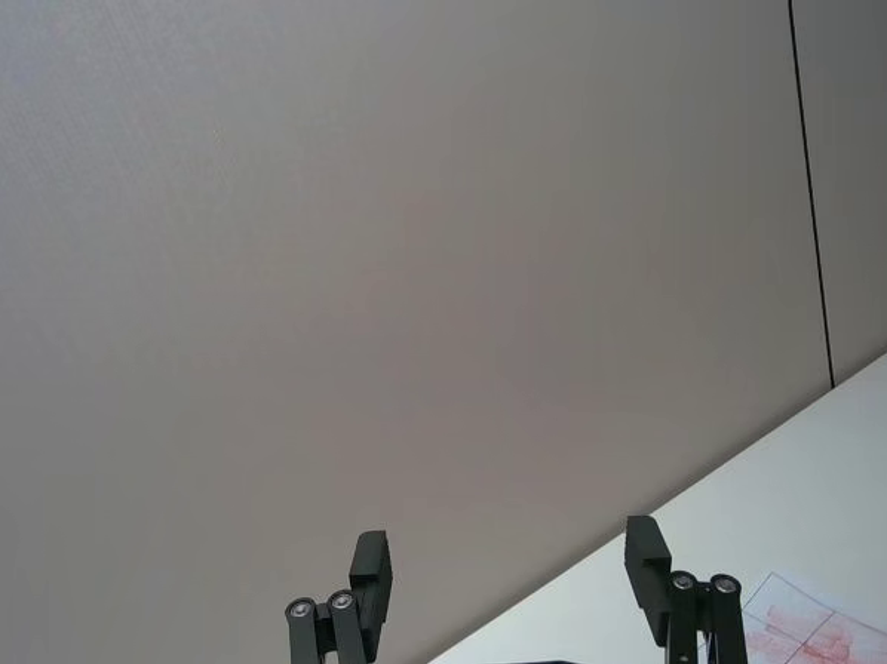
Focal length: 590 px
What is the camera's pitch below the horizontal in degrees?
20 degrees

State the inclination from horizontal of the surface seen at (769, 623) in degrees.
2 degrees

